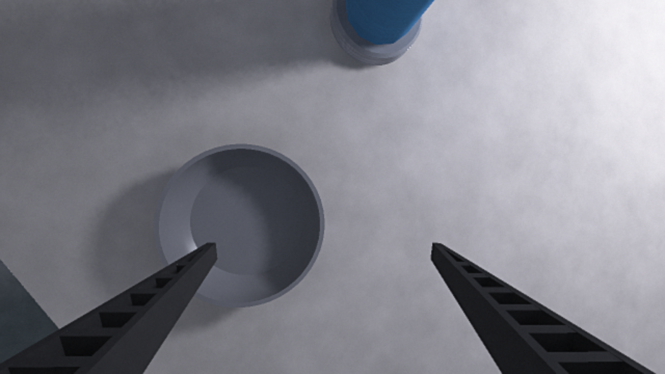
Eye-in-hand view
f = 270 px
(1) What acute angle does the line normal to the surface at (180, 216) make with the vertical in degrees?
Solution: 52°
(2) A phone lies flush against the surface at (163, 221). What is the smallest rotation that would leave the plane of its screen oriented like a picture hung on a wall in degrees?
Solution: 8°
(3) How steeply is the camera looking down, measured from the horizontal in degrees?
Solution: 80°
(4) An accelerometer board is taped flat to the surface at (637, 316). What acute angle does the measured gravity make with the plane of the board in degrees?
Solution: 90°
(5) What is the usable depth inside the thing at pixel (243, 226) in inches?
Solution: 1.2 inches
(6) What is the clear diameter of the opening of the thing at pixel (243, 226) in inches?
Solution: 5.0 inches
